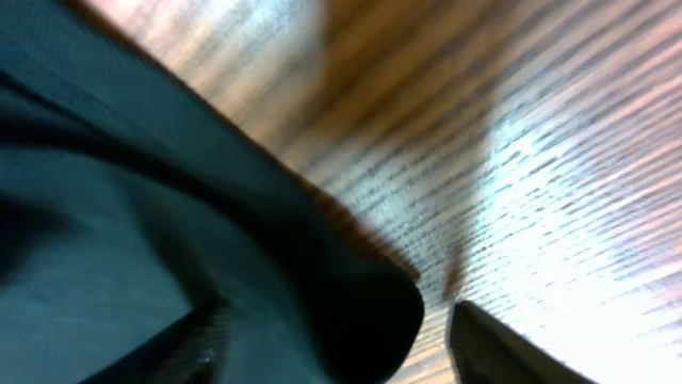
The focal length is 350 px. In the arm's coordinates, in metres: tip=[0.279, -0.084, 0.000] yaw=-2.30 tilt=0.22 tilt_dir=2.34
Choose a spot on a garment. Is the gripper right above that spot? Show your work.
Garment: at (162, 224)
Going straight down, the gripper lands at: (337, 314)
Offset right in the picture ~ -0.041 m
Offset up in the picture ~ 0.031 m
Picture right, in the arm's axes = (cos(yaw), sin(yaw)) = (cos(-2.30), sin(-2.30)) = (-0.666, -0.746)
Picture up, in the arm's axes = (-sin(yaw), cos(yaw)) = (0.746, -0.666)
Move = offset right * picture right + offset up * picture up = -0.041 * (-0.666, -0.746) + 0.031 * (0.746, -0.666) = (0.050, 0.010) m
Target = tip + move = (0.279, -0.084) + (0.050, 0.010) = (0.329, -0.074) m
Length of the move = sqrt(0.050**2 + 0.010**2) = 0.051 m
Lined up (within 0.02 m)? 0.051 >= 0.02, so no
